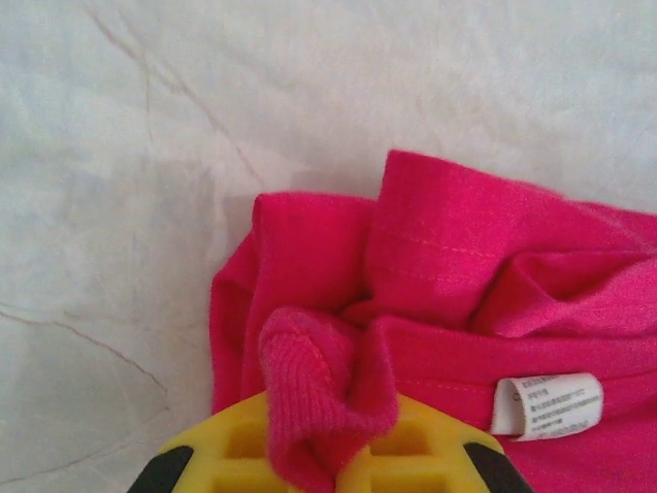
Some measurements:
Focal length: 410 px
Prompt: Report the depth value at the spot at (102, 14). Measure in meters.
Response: 0.084 meters

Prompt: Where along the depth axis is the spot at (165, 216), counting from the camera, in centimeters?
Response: 9.3 centimeters

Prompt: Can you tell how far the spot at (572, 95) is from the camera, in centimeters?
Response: 14.2 centimeters

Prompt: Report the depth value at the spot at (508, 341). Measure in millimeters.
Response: 92 millimeters

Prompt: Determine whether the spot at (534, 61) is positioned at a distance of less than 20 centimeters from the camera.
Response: yes

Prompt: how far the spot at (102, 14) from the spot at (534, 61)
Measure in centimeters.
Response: 12.6 centimeters

